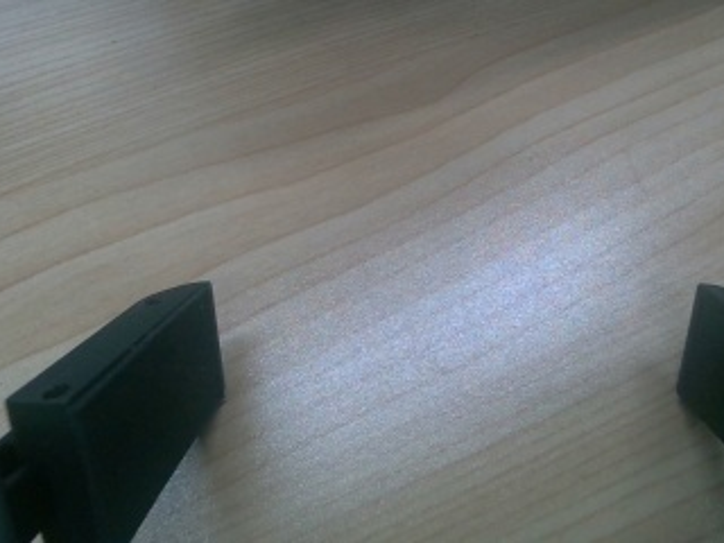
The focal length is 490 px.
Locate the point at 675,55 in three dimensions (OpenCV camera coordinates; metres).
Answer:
(0.129, -0.089, 0.190)

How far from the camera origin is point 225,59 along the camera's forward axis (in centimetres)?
21.3

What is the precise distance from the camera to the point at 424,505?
12.7 centimetres

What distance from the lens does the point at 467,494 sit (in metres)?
0.127

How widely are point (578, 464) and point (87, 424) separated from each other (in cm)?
11.6

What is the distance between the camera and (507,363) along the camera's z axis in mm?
141

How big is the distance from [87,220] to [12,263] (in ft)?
0.085

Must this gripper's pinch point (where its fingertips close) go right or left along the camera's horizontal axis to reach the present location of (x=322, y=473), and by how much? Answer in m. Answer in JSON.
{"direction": "left", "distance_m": 0.030}

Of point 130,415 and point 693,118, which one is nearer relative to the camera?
point 130,415

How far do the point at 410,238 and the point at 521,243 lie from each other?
0.037 meters

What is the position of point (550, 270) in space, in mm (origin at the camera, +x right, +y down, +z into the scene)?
(61, 0, 153)

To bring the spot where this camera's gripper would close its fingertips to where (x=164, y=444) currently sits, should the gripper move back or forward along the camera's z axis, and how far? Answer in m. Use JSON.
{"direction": "back", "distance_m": 0.028}

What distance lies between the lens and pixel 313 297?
15.7 cm

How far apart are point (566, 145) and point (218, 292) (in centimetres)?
13.4

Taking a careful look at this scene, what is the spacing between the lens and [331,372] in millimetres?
145

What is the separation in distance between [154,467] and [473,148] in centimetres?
14.6

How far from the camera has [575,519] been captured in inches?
4.76

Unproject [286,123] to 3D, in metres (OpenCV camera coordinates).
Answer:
(-0.029, -0.057, 0.193)

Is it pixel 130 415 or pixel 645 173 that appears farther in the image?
pixel 645 173

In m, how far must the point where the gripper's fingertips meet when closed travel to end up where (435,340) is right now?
0.037

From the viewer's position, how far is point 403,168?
17.8cm

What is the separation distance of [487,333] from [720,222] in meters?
0.091

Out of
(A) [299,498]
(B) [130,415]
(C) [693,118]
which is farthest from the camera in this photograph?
(C) [693,118]

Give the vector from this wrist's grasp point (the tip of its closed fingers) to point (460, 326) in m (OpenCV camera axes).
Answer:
(0.010, 0.009, 0.035)

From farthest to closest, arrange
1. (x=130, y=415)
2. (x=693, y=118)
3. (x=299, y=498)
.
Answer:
(x=693, y=118)
(x=299, y=498)
(x=130, y=415)

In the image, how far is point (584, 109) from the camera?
0.183 m

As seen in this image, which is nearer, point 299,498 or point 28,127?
point 299,498
